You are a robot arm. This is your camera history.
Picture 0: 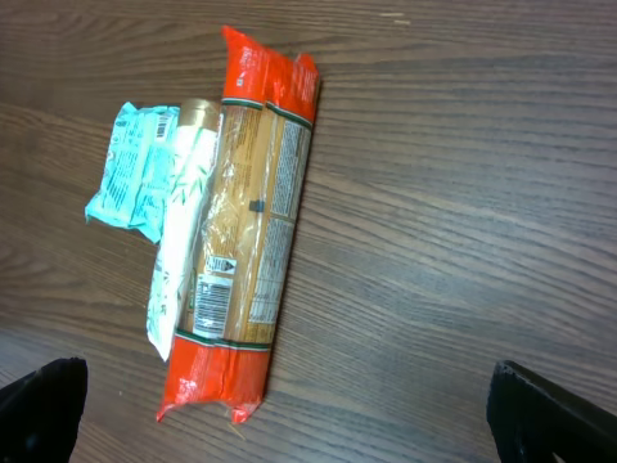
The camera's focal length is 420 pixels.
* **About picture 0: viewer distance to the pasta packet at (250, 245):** 31.4 centimetres
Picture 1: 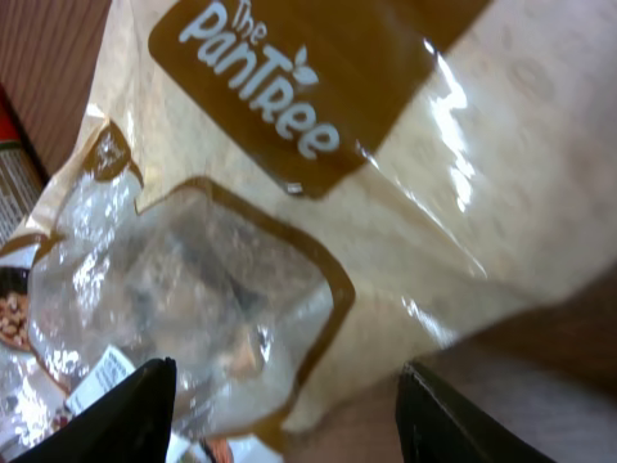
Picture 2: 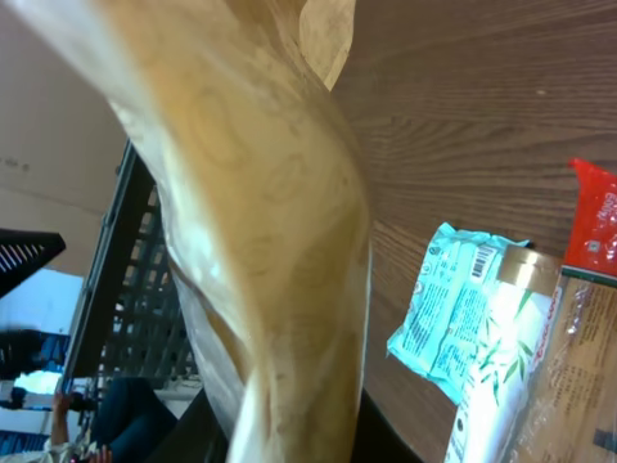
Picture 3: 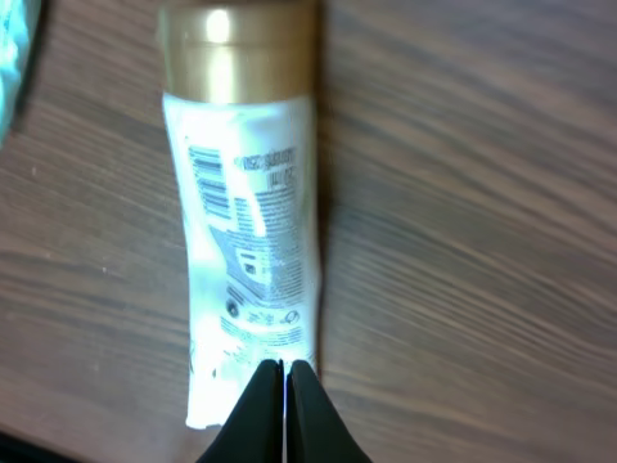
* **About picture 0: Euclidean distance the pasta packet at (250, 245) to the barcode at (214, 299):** 4.8 centimetres
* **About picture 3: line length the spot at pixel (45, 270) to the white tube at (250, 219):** 15.5 centimetres
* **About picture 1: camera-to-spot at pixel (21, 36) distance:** 20.3 centimetres
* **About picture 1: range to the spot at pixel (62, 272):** 15.7 centimetres
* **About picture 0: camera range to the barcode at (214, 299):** 30.2 centimetres
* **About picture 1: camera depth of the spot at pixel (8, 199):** 20.5 centimetres
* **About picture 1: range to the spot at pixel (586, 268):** 8.7 centimetres
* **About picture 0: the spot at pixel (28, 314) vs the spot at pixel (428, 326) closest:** the spot at pixel (428, 326)
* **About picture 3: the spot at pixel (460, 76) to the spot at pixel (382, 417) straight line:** 18.6 centimetres
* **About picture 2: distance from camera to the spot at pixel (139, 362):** 61.1 centimetres
